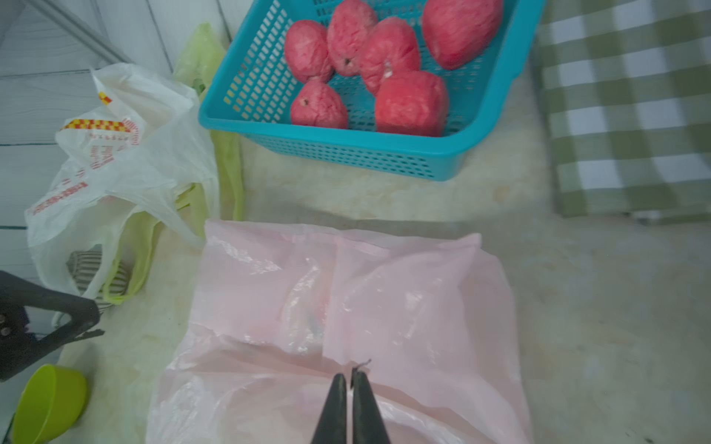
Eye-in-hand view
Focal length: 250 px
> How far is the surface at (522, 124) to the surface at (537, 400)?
~22.6 centimetres
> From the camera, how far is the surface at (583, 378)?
~17.8 centimetres
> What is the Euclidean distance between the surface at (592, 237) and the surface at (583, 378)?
~9.9 centimetres
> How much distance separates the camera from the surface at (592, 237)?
~19.7 centimetres
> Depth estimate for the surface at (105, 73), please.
~34.0 centimetres
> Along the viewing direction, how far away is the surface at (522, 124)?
~24.4 centimetres
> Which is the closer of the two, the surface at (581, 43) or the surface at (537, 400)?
the surface at (537, 400)
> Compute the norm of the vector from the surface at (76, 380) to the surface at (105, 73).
~43.7 centimetres
